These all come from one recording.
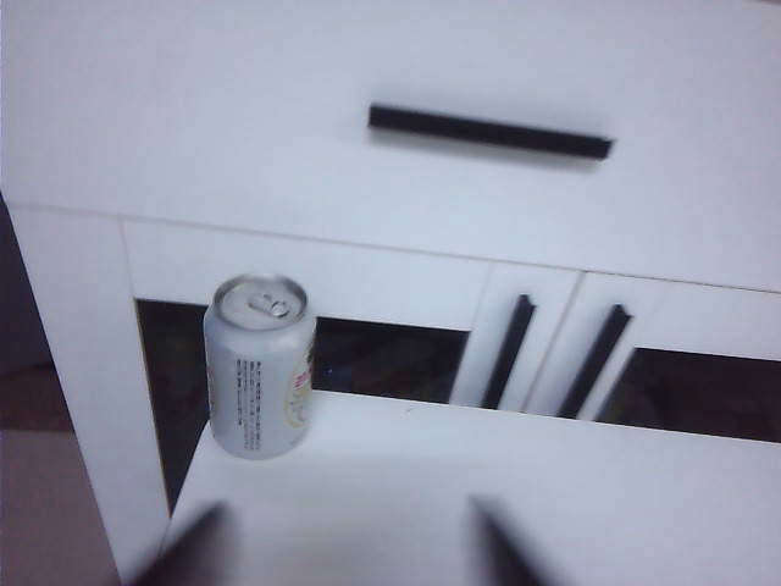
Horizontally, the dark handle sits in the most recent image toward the right.
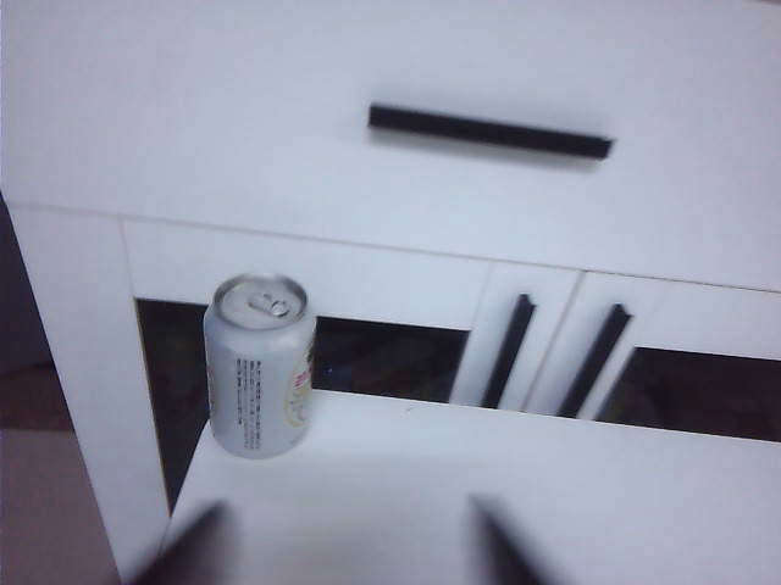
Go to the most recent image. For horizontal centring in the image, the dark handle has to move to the left.
